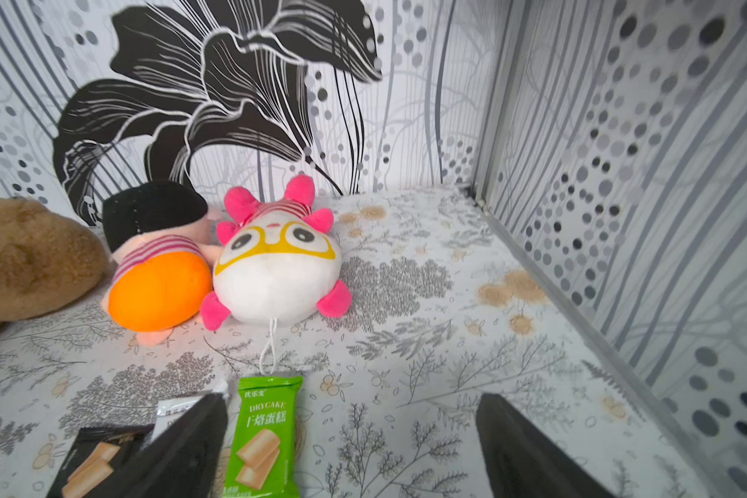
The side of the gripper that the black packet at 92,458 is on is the left.
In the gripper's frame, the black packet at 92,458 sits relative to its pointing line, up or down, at 124 mm down.
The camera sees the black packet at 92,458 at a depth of 198 mm.
